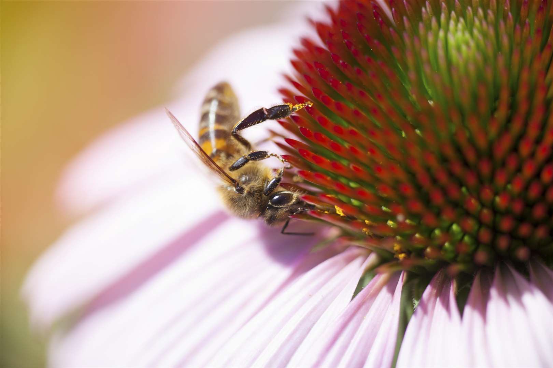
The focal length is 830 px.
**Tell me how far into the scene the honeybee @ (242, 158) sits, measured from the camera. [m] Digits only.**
0.066

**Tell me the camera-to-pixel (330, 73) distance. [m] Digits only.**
0.068

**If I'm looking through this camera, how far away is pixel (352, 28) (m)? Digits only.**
0.069

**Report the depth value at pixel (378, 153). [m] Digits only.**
0.062

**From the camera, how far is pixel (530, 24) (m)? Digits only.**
0.062

